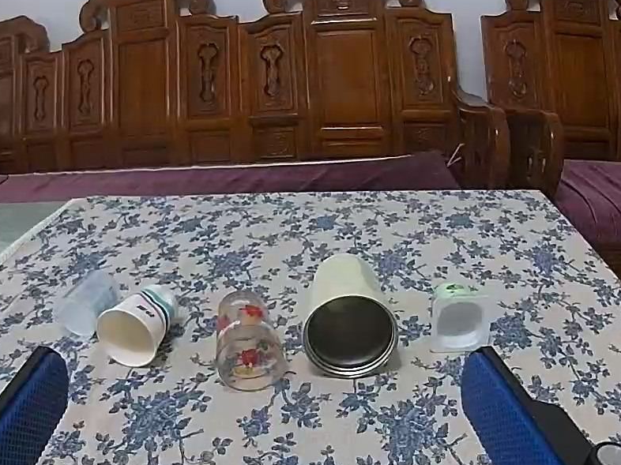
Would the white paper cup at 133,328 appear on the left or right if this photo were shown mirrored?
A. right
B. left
A.

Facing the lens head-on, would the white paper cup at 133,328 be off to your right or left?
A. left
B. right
B.

